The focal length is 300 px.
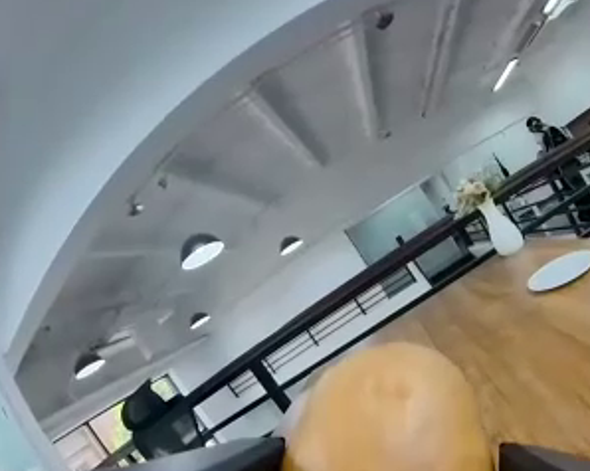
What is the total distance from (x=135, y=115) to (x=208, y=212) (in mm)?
4119

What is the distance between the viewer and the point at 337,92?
4.57 meters

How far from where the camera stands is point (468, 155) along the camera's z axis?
18.543ft

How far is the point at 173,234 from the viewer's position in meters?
5.35

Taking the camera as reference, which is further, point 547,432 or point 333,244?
point 333,244

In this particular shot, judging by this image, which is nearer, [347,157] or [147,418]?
[147,418]

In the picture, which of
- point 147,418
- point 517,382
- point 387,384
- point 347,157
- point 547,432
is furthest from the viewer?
point 347,157

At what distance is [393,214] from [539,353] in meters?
6.39

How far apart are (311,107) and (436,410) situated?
5.07 meters

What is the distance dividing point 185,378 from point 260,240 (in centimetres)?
380.2

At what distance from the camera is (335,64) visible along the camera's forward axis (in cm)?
393.7

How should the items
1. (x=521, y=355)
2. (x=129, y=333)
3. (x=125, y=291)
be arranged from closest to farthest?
1. (x=521, y=355)
2. (x=129, y=333)
3. (x=125, y=291)

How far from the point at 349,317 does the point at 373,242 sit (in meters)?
1.74

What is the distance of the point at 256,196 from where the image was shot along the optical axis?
20.515 ft

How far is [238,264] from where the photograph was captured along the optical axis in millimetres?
7005

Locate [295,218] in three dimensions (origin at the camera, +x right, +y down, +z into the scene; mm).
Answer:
(15, -368, 6731)

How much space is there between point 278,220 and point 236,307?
7.261ft

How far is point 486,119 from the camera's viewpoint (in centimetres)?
538.9

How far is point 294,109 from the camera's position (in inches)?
178.56

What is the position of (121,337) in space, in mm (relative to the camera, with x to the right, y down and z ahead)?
(-2924, 1524, 4745)

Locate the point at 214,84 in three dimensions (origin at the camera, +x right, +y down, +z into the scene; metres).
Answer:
(-0.397, -0.708, 1.436)

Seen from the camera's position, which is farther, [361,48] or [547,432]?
[361,48]

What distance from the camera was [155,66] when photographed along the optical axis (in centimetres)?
145.4
